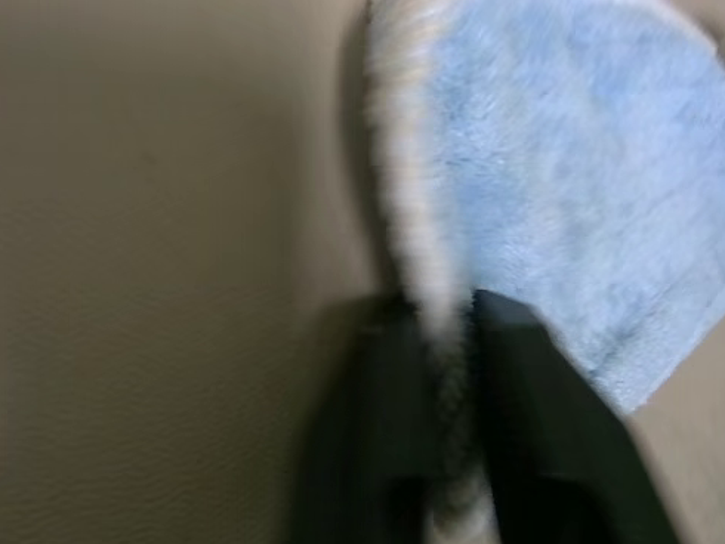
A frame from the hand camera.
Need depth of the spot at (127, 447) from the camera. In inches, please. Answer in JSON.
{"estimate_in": 3.0}
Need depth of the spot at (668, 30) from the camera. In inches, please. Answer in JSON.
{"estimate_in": 5.9}
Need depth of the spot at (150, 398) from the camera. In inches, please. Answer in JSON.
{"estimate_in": 3.1}
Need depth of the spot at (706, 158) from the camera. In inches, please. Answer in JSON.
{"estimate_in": 6.8}
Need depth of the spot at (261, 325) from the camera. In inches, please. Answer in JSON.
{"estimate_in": 3.5}
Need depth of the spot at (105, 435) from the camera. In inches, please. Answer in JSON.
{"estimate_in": 2.9}
